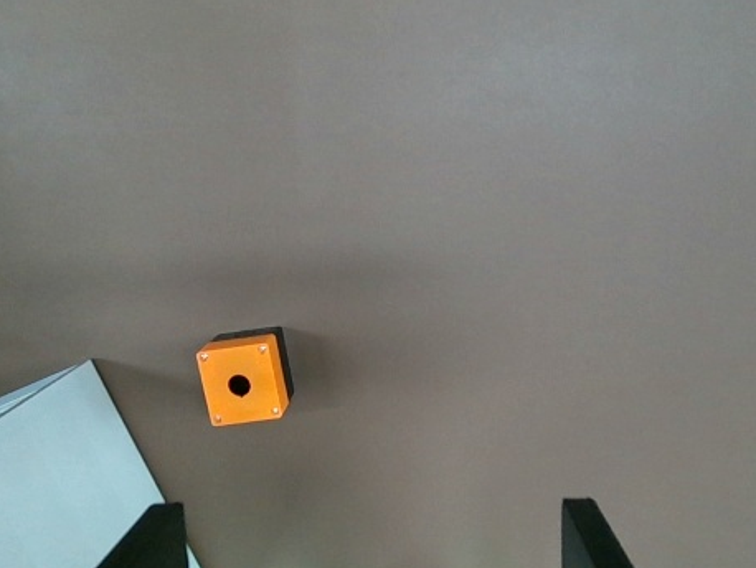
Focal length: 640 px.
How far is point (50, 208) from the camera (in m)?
0.650
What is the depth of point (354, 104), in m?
0.622
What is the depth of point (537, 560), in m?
0.717
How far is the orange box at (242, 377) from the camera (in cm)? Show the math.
True size ≈ 8.3 cm
Endpoints: (202, 384), (288, 370)
Size in pixels = √((288 - 202)² + (384 - 370)²) = 87 px
Depth = focal length · true size / size in pixels = 640 · 8.3 / 87 = 61.1 cm
